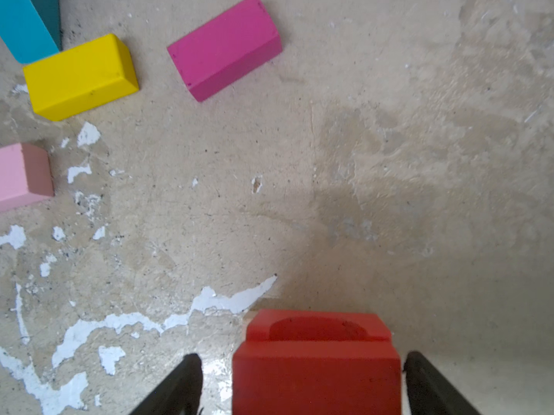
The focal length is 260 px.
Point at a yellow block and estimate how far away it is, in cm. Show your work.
Position in the image: (82, 78)
Edges: (30, 97), (131, 59)
Size in pixels = sqrt((131 - 30)^2 + (97 - 59)^2) = 108 px
True size ≈ 6.1 cm
Distance from the camera = focal length * true size / size in pixels = 260 * 6.1 / 108 = 14.7 cm
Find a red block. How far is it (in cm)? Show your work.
Position in the image: (316, 364)
Edges: (232, 376), (400, 380)
Size in pixels = sqrt((400 - 232)^2 + (380 - 376)^2) = 168 px
True size ≈ 5.8 cm
Distance from the camera = focal length * true size / size in pixels = 260 * 5.8 / 168 = 9.0 cm
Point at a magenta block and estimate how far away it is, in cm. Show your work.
Position in the image: (237, 41)
Edges: (181, 76), (272, 20)
Size in pixels = sqrt((272 - 181)^2 + (76 - 20)^2) = 107 px
True size ≈ 6.0 cm
Distance from the camera = focal length * true size / size in pixels = 260 * 6.0 / 107 = 14.6 cm
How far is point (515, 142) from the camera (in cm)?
15.3
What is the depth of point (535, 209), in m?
0.150
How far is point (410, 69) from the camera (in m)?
0.158
